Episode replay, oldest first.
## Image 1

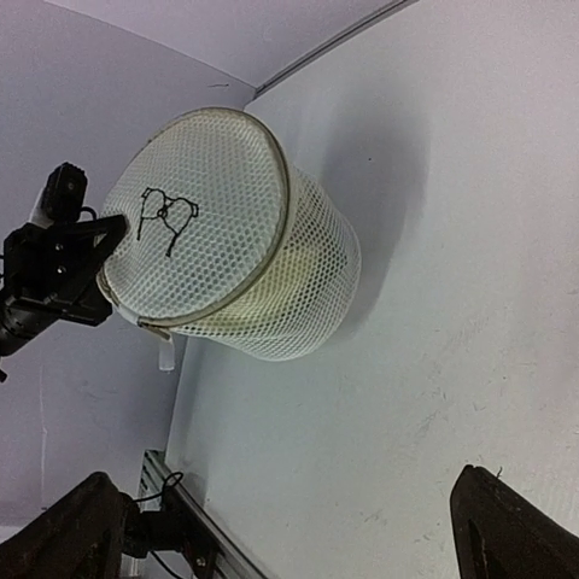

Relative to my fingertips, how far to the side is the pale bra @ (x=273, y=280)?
Left: 0.9 centimeters
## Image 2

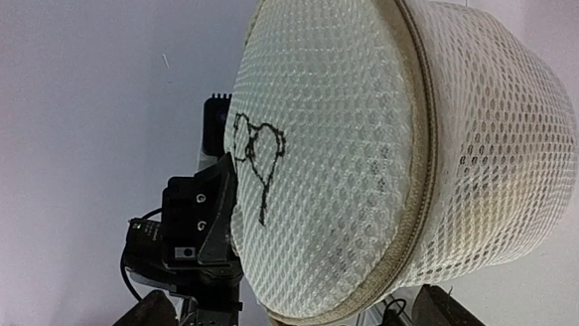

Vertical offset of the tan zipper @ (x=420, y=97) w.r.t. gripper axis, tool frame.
Up: 6.3 centimeters
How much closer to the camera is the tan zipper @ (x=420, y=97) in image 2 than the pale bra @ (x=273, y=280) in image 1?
19.5 centimeters
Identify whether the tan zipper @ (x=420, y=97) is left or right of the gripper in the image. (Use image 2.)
Right
